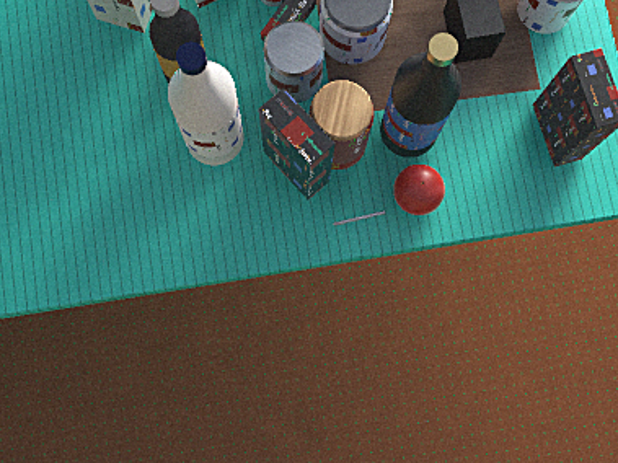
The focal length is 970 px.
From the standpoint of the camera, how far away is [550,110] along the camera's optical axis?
1.22 metres

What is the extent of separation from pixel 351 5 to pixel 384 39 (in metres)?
0.10

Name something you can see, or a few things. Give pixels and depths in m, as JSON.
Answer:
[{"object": "can", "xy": [294, 59], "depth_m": 1.169}]

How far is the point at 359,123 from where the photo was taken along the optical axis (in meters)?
1.12

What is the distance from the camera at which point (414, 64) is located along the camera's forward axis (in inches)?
41.30

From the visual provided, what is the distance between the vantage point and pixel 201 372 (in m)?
1.94

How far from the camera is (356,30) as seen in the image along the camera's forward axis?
1169 mm

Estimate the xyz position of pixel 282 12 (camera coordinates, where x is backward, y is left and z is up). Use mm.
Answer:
(-1268, 34, 290)

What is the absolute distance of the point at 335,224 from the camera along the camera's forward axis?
1.24m

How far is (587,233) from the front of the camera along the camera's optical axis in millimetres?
2006

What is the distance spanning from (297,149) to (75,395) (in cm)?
105.8

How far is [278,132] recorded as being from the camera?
3.558 ft

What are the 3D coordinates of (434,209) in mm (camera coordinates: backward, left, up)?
(-1215, -158, 28)
